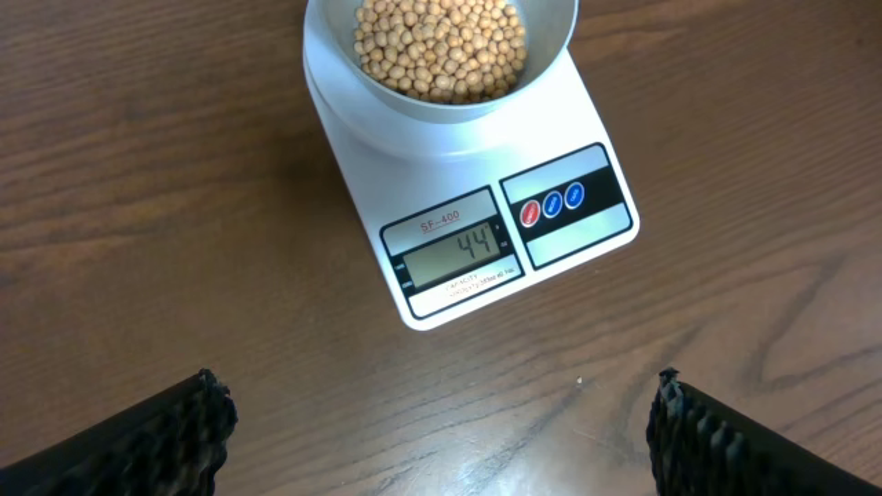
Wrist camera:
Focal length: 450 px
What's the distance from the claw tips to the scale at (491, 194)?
Something like 17.4 cm.
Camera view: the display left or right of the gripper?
Right, I think.
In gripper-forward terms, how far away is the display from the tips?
Approximately 15.5 cm.
